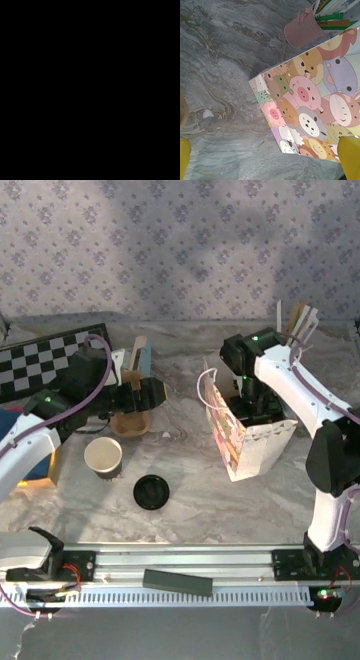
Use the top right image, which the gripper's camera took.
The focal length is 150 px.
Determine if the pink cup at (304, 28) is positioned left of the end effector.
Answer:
no
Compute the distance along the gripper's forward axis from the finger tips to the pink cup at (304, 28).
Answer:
39.7 centimetres forward.
